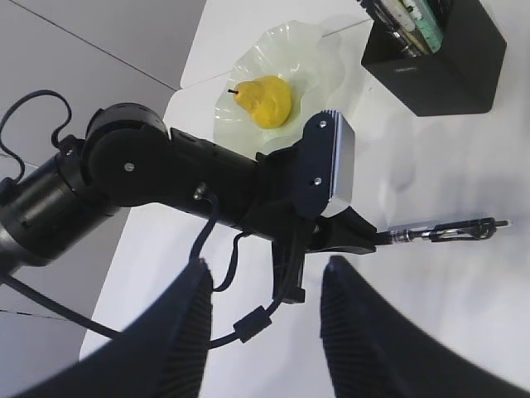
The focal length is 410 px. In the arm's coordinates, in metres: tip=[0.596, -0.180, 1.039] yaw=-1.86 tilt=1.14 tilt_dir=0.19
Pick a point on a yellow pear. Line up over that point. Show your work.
Yellow pear: at (262, 100)
Going straight down, the gripper lands at: (523, 347)
Offset right in the picture ≈ -0.210 m
Offset up in the picture ≈ 0.329 m
Picture right, in the arm's axes = (cos(yaw), sin(yaw)) = (cos(-1.86), sin(-1.86)) = (-0.285, -0.958)
Picture up, in the arm's axes = (-sin(yaw), cos(yaw)) = (0.958, -0.285)
Move = offset right * picture right + offset up * picture up = -0.210 * (-0.285, -0.958) + 0.329 * (0.958, -0.285) = (0.375, 0.107) m
Goal = tip + move = (0.596, -0.180) + (0.375, 0.107) = (0.971, -0.073) m
Distance to move = sqrt(0.375^2 + 0.107^2) = 0.390 m
Lined up already (within 0.02 m)? 0.390 >= 0.02, so no
